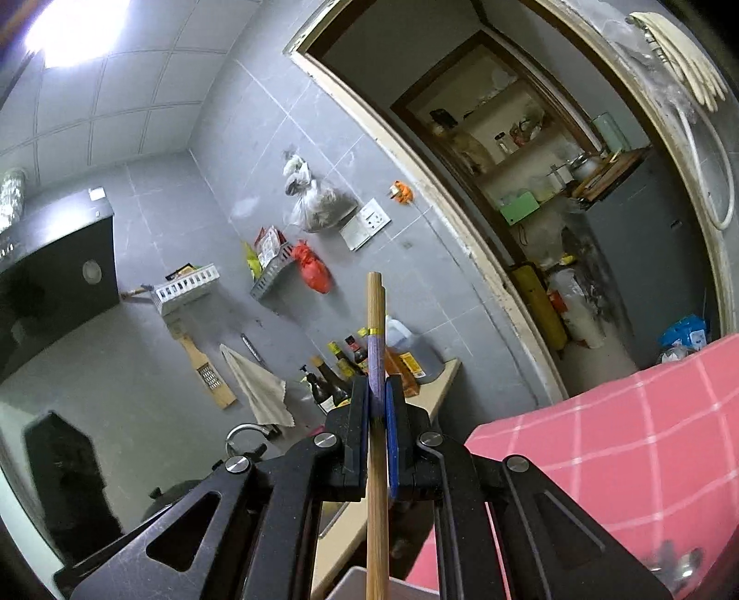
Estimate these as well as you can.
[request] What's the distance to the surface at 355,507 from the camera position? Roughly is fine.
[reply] 0.48 meters
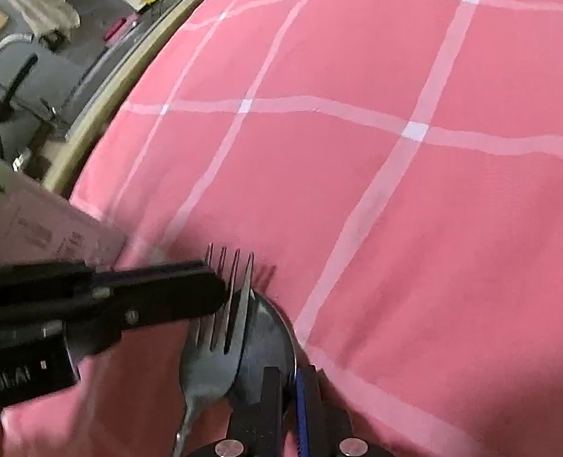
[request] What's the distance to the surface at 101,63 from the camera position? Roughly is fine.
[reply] 0.79 meters
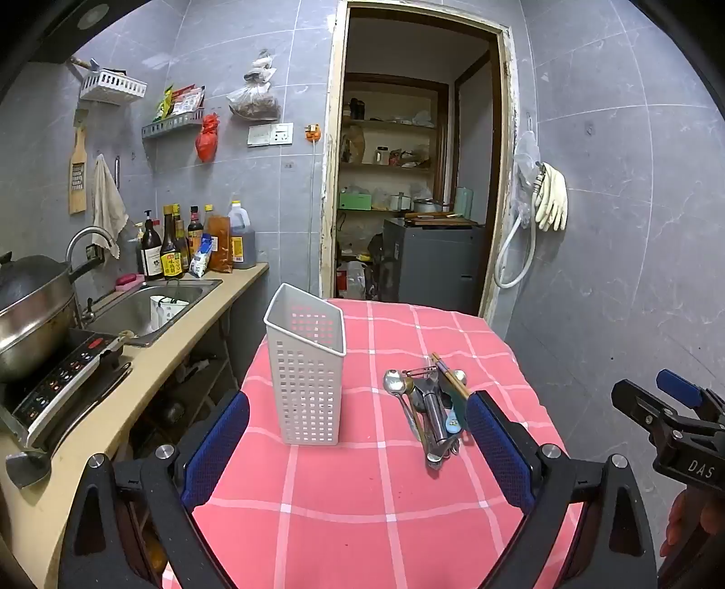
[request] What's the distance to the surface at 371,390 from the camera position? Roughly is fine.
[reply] 0.41 meters
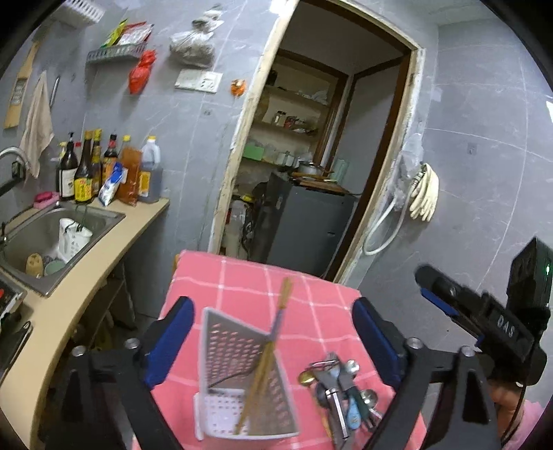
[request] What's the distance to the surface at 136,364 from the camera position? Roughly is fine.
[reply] 0.06 meters
